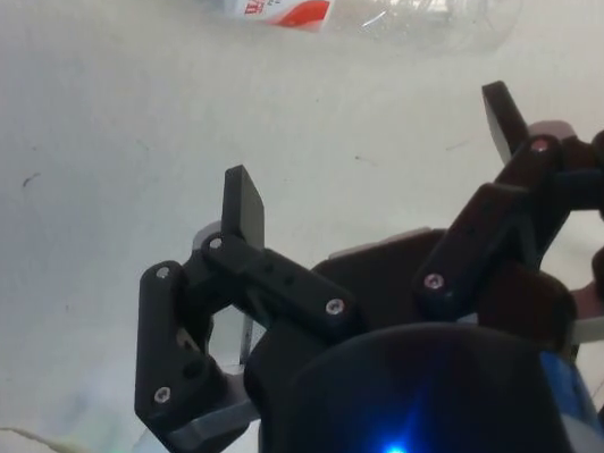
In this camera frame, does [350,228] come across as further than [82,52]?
Yes

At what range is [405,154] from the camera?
510 mm

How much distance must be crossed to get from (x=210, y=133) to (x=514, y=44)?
0.21 meters

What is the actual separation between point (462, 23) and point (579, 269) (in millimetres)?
336

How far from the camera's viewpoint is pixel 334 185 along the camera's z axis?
1.692 ft

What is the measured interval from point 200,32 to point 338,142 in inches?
5.02

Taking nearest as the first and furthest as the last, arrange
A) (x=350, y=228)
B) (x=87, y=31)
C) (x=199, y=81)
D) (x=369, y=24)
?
1. (x=369, y=24)
2. (x=87, y=31)
3. (x=199, y=81)
4. (x=350, y=228)

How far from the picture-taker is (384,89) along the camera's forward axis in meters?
0.47

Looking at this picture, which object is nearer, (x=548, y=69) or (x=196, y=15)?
(x=196, y=15)

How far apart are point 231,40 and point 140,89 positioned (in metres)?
0.07

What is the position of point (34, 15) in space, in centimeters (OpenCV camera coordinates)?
(-15.2, -12.0, 39.2)

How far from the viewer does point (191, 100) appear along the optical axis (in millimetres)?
447

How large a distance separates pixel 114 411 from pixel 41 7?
0.38 meters

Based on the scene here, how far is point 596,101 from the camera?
0.51 metres

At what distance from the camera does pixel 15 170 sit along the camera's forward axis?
45.6 cm

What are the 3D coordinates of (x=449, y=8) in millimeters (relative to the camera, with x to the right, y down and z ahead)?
(77, -115, 371)

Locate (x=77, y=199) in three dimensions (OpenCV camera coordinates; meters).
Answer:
(-0.157, -0.019, 0.481)

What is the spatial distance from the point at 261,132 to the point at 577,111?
232 millimetres

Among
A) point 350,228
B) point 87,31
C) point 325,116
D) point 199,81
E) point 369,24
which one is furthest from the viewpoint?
point 350,228

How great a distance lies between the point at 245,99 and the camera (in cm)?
45.4

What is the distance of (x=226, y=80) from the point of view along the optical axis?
0.44 m

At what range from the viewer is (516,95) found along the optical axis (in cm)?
49.4

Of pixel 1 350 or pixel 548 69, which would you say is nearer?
pixel 548 69
